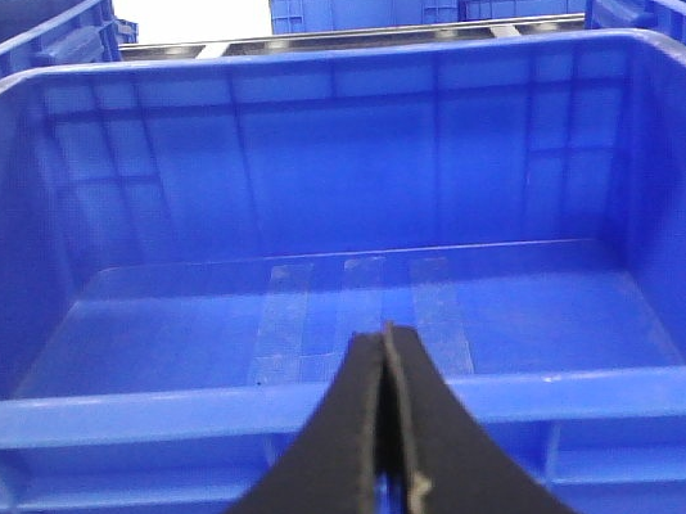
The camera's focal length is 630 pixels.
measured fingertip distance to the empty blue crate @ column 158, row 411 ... 67 mm
